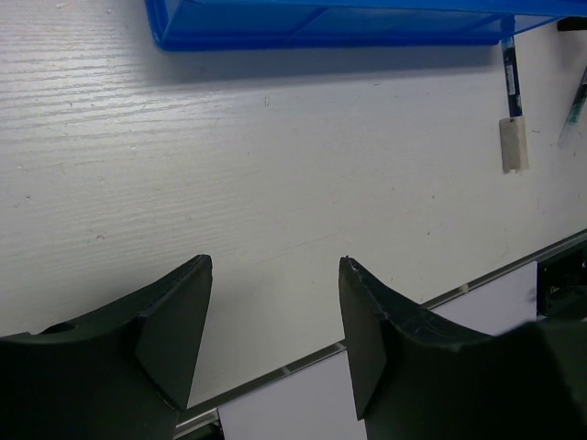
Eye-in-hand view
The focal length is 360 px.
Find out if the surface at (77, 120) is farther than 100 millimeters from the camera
yes
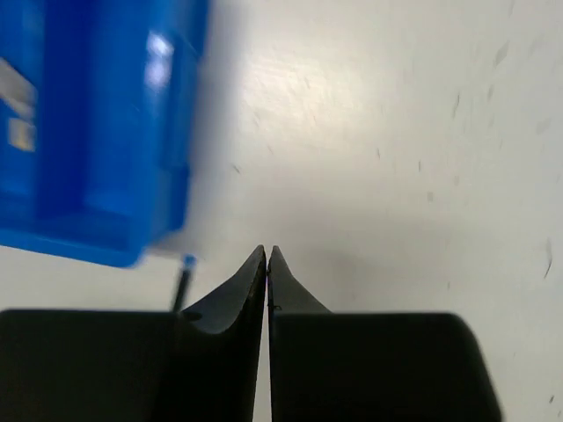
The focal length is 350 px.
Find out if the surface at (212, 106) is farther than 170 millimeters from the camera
yes
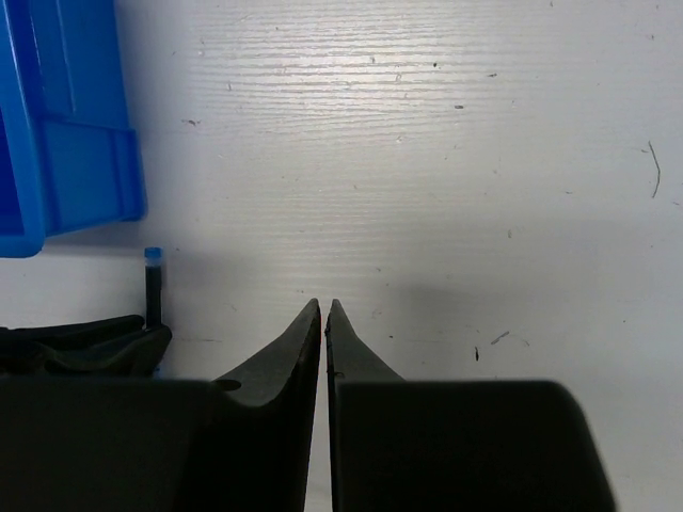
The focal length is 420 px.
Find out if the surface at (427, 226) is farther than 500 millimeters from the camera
no
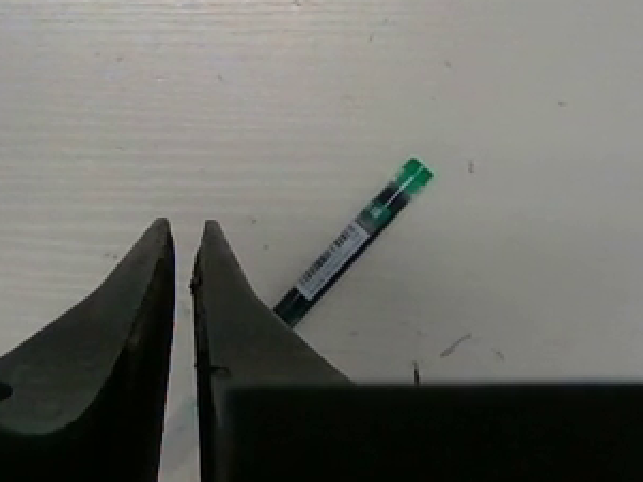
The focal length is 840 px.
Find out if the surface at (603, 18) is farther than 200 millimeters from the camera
yes
